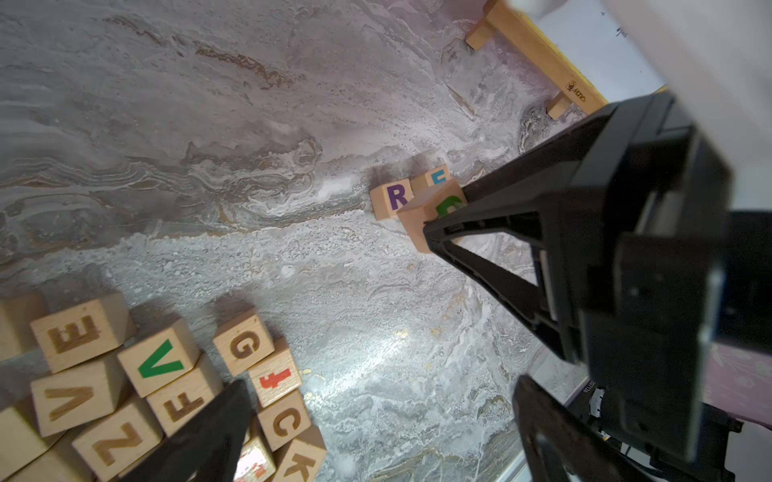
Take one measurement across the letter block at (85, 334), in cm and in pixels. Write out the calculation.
Actual span: about 2.9 cm
Edges: (74, 306), (95, 356)
Apparent span = sqrt((95 - 74)^2 + (356 - 306)^2) = 54 px
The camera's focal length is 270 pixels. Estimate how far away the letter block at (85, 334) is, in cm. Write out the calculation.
Depth = focal length * actual span / apparent span = 270 * 2.9 / 54 = 14.5 cm
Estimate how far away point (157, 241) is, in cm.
19.3
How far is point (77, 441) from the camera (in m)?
0.15
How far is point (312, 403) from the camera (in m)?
0.23
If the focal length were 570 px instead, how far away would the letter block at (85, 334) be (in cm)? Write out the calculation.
Depth = focal length * actual span / apparent span = 570 * 2.9 / 54 = 30.6 cm
